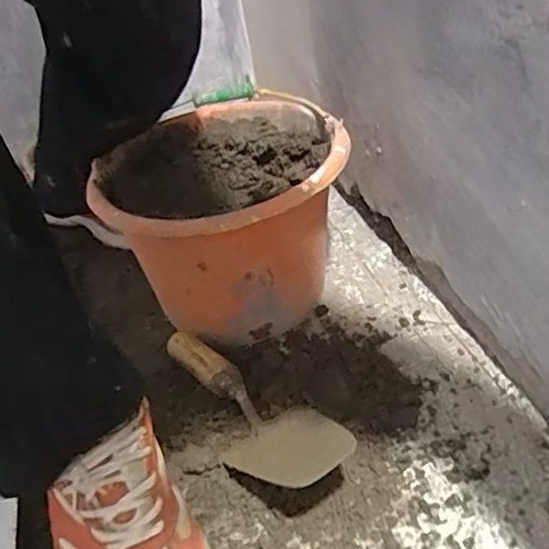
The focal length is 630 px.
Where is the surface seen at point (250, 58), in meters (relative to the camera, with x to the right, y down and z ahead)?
(-0.045, -0.402, 1.190)

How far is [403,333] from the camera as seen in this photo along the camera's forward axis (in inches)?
26.50

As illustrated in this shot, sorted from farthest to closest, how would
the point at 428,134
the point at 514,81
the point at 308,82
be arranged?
the point at 308,82, the point at 428,134, the point at 514,81

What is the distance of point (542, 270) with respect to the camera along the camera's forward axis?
48.5 centimetres

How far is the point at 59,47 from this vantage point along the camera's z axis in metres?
0.646

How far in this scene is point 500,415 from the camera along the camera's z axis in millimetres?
564

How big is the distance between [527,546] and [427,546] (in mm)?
70

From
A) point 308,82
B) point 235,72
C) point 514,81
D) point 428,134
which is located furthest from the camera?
point 235,72

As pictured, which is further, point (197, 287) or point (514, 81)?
point (197, 287)

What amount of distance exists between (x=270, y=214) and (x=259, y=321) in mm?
150

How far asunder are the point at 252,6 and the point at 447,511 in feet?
2.929

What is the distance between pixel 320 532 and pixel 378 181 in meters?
0.420

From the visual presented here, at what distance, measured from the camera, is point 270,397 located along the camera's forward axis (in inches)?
23.56

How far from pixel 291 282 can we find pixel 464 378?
19.5 cm

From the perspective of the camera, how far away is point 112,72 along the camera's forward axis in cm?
61.8

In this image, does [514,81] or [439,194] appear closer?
[514,81]

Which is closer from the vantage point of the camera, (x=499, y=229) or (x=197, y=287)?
(x=499, y=229)

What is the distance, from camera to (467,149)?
54.4 cm

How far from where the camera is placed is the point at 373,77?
2.265ft

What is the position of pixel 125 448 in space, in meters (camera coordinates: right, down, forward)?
(-0.108, 0.127, 0.445)

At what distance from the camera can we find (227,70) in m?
1.202

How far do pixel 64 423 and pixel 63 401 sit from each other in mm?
13

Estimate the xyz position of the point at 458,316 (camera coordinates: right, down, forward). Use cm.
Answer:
(19.0, 4.3, 65.7)
